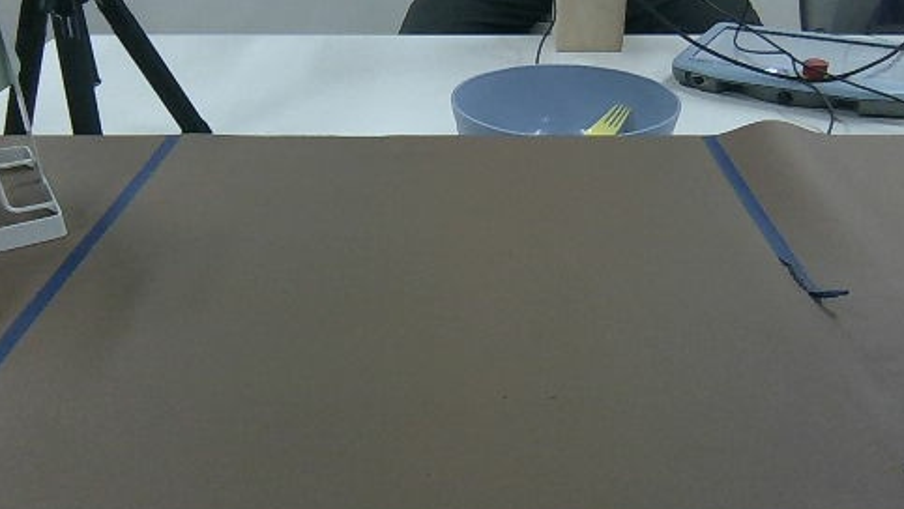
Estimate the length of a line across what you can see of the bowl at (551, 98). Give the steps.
Actual span ≈ 19.7 cm
Edges: (451, 98), (678, 100)
Span in the image = √((678 - 451)² + (100 - 98)²) = 227 px
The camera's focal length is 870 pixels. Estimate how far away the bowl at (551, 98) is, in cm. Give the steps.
Depth = focal length × actual span / span in the image = 870 × 19.7 / 227 = 75.5 cm
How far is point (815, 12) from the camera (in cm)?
155.8
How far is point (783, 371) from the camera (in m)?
0.404
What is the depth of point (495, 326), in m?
0.434
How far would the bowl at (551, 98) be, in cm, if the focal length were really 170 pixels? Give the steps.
Depth = focal length × actual span / span in the image = 170 × 19.7 / 227 = 14.8 cm
